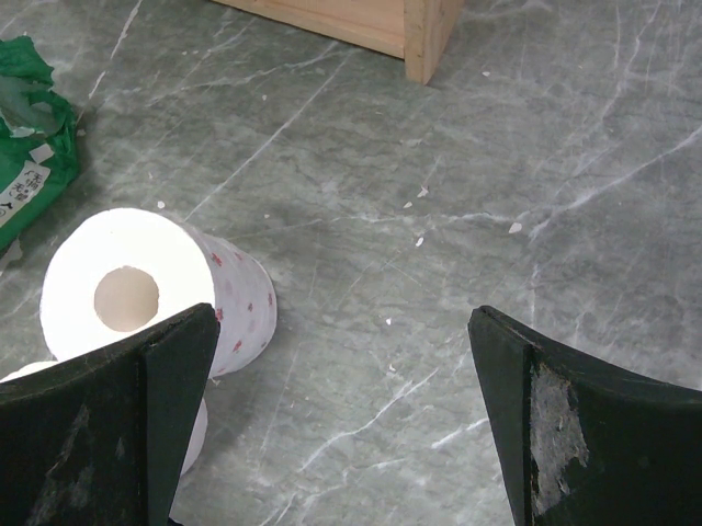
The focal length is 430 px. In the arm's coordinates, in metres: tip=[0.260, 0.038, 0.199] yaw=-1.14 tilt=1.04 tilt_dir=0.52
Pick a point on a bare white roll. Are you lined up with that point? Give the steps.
Bare white roll: at (133, 267)
Spot straight below the gripper: (387, 318)
Error right in the image ≈ -0.139 m
Error up in the image ≈ 0.025 m
Image right, in the arm's axes = (cos(yaw), sin(yaw)) = (cos(-1.14), sin(-1.14)) = (0.418, -0.909)
Image up, in the arm's axes = (-sin(yaw), cos(yaw)) = (0.909, 0.418)
Move = error right · image right + error up · image up = -0.139 · (0.418, -0.909) + 0.025 · (0.909, 0.418) = (-0.035, 0.137) m
New position = tip + move = (0.260, 0.038) + (-0.035, 0.137) = (0.225, 0.175) m
Distance to move = √((-0.035)² + 0.137²) = 0.141 m
Lined up (within 0.02 m)? 0.141 ≥ 0.02, so no
